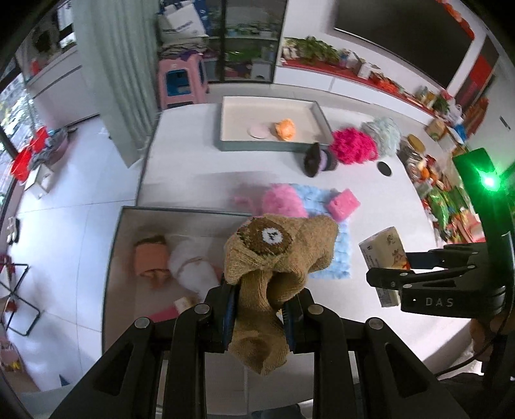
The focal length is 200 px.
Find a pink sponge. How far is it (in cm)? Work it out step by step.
Pixel: (342, 205)
Opposite edges: (335, 197), (350, 215)
Apparent span = sqrt((350 - 335)**2 + (215 - 197)**2) = 23 px
Actual span ~ 4.7 cm
Depth = focal length * actual span / apparent span = 200 * 4.7 / 23 = 40.9 cm
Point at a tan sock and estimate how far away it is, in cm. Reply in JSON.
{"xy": [270, 255], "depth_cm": 7.5}
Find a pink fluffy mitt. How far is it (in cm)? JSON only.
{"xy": [351, 146], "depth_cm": 41.6}
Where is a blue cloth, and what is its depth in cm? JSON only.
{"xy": [313, 198], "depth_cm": 40.4}
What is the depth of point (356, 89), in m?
1.48
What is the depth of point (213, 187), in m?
0.40
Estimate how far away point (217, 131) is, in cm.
47.3
